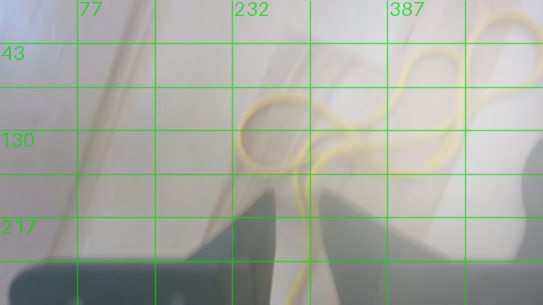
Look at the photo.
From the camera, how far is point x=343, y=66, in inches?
approximately 4.3 inches
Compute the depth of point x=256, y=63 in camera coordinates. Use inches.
approximately 4.2 inches
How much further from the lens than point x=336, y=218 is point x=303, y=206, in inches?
approximately 1.0 inches
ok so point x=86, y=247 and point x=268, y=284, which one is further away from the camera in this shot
point x=86, y=247
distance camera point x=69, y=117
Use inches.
approximately 4.2 inches
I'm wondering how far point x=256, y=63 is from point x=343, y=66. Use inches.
approximately 1.3 inches
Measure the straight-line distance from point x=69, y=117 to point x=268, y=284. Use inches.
approximately 3.8 inches
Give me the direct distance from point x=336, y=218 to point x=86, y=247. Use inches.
approximately 3.9 inches
